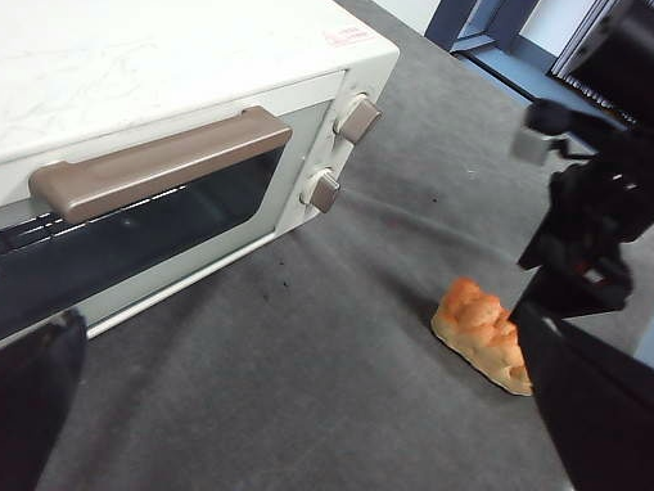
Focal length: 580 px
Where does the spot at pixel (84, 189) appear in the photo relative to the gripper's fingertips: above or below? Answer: above
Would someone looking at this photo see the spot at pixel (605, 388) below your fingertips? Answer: yes
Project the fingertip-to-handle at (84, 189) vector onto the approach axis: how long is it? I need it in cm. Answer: 11.5 cm
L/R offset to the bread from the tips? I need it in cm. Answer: 13.5 cm right
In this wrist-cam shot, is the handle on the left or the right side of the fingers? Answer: left
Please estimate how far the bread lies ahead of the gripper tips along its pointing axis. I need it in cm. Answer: 30.6 cm
